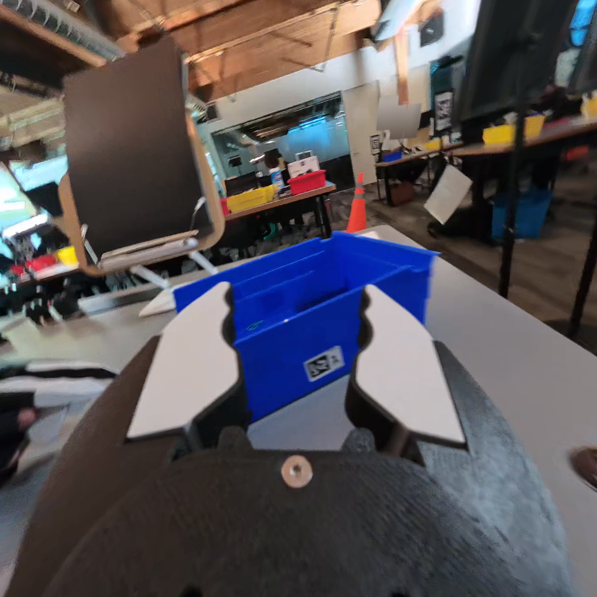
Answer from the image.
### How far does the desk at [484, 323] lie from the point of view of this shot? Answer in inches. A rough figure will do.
12

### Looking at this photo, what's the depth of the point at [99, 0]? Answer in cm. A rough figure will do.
310

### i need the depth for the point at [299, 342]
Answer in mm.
230

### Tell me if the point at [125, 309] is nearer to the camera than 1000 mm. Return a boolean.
true

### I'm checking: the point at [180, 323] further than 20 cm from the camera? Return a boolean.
false

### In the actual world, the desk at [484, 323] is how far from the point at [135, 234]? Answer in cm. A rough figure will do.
62

